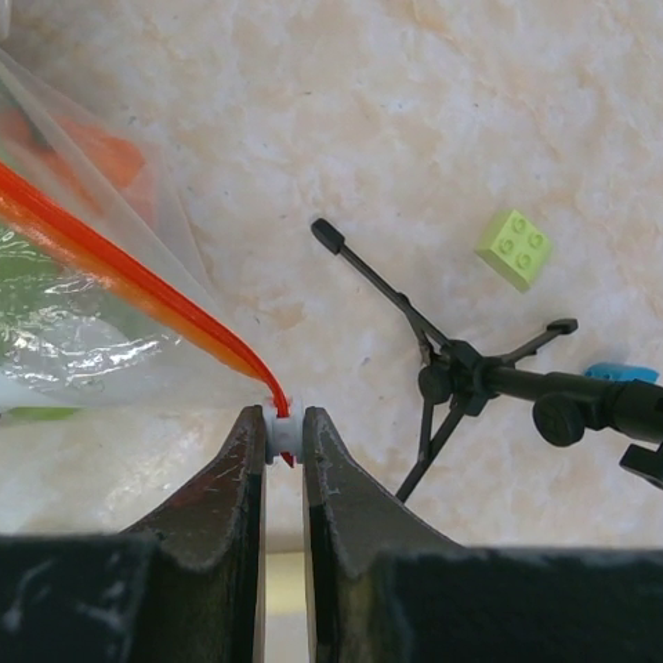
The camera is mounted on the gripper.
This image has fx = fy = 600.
Q: How far should the jaws open to grab the green block? Answer in a sentence.
A: Width-wise, the green block comes in at 1.7 in.
Q: Tell me the distance from the viewpoint to the small black stand located at (449, 373). Answer in a sentence.
A: Along the camera's viewing axis, the small black stand located at (449, 373) is 12.9 in out.
